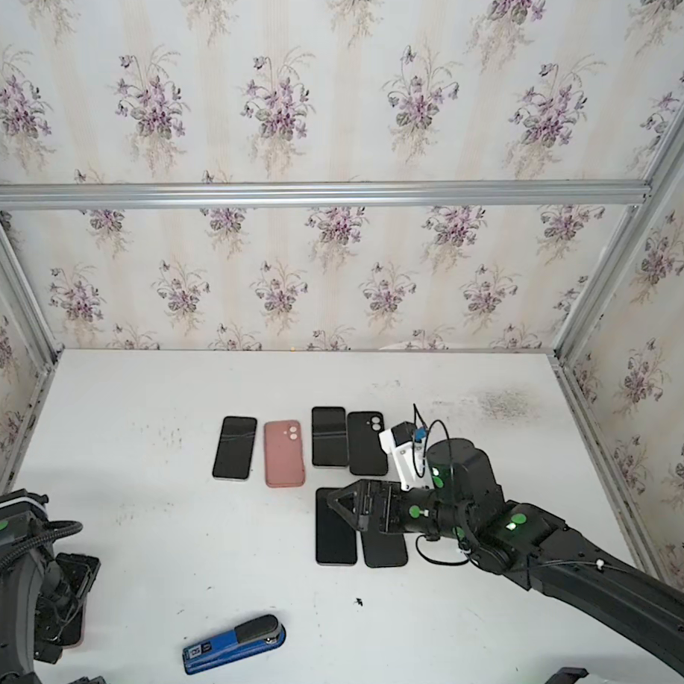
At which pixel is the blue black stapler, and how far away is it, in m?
(265, 631), 0.792 m
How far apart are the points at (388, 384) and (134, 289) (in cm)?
58.4
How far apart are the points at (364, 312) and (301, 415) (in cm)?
29.0
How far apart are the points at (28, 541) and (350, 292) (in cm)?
84.8
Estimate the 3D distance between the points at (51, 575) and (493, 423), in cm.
86.4
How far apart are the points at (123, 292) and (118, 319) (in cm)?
7.0
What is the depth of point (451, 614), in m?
0.87
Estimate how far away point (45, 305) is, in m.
1.19
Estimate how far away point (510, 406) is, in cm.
115.3
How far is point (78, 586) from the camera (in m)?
0.73
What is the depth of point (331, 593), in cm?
89.1
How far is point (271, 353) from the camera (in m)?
1.26
